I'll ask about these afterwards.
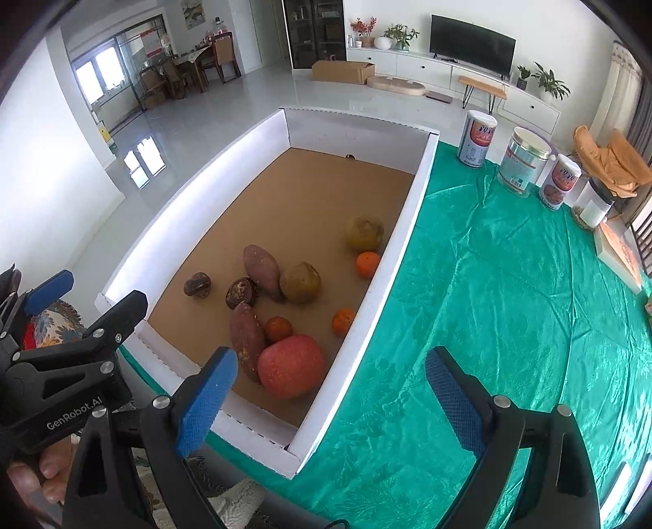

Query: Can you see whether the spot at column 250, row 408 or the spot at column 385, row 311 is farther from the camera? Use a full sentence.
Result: Depth comparison of the spot at column 250, row 408 and the spot at column 385, row 311: the farther is the spot at column 385, row 311.
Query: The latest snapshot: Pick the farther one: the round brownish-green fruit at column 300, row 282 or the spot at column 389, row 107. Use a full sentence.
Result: Of the two, the round brownish-green fruit at column 300, row 282 and the spot at column 389, row 107, the farther is the spot at column 389, row 107.
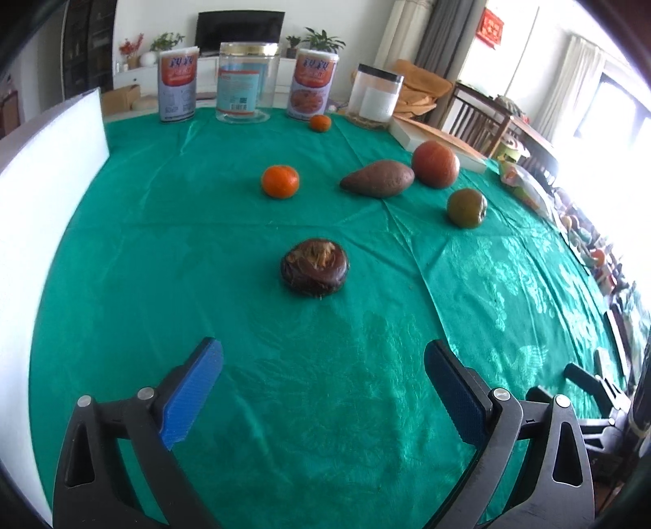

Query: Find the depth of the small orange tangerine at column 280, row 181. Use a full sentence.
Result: The small orange tangerine at column 280, row 181 is at a depth of 20.0 centimeters.
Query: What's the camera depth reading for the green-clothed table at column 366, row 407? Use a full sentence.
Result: The distance between the lens and the green-clothed table at column 366, row 407 is 12.4 centimeters.
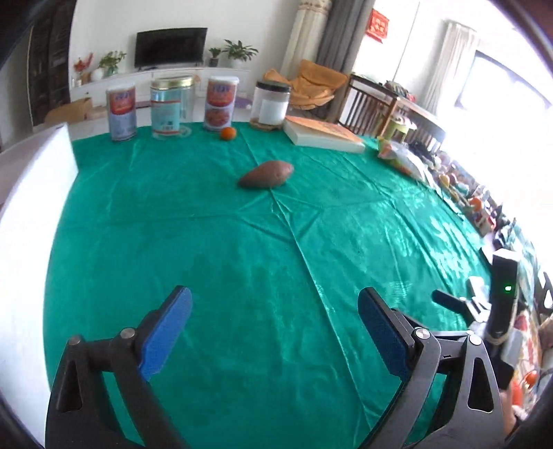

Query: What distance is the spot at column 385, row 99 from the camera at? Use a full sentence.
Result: In this image, the depth of the spot at column 385, row 99 is roughly 161.9 centimeters.
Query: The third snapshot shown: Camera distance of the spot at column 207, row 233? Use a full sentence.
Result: The distance from the camera to the spot at column 207, row 233 is 23.2 centimeters.
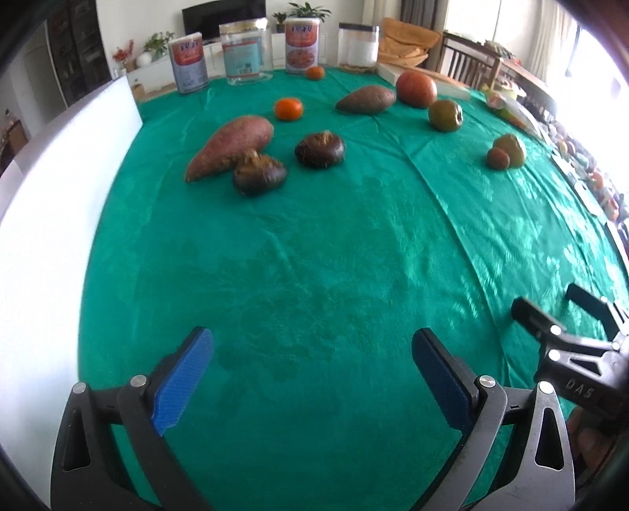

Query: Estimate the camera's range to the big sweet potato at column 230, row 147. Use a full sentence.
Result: Along the camera's viewing axis, the big sweet potato at column 230, row 147 is 17.4 centimeters out.
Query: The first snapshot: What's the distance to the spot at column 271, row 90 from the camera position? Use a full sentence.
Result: Seen from the camera, the spot at column 271, row 90 lies at a depth of 214.6 centimeters.
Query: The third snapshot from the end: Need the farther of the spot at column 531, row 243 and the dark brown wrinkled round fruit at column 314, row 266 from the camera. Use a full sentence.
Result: Of the spot at column 531, row 243 and the dark brown wrinkled round fruit at column 314, row 266, the camera is farther from the spot at column 531, row 243.
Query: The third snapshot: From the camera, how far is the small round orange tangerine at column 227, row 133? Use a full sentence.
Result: The camera is separated from the small round orange tangerine at column 227, row 133 by 37.5 centimeters.
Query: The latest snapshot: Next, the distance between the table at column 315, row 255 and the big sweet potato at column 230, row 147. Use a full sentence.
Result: distance from the table at column 315, row 255 to the big sweet potato at column 230, row 147 is roughly 11.3 centimeters
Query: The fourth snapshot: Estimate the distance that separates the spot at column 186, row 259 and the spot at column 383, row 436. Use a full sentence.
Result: From the spot at column 186, row 259 to the spot at column 383, row 436 it is 16.1 centimeters.
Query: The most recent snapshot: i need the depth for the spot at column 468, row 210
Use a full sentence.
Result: The range from the camera to the spot at column 468, row 210 is 18.1 centimeters.
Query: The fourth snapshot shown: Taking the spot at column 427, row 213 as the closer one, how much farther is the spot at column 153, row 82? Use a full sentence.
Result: Compared with the spot at column 427, row 213, the spot at column 153, row 82 is farther from the lens by 146.3 centimeters.
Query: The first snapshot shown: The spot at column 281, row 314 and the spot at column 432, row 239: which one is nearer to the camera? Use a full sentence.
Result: Of the spot at column 281, row 314 and the spot at column 432, row 239, the one in front from the camera's view is the spot at column 281, row 314.
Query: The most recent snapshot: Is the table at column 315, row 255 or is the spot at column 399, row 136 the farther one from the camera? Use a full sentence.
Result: Of the table at column 315, row 255 and the spot at column 399, row 136, the one farther from the camera is the spot at column 399, row 136.
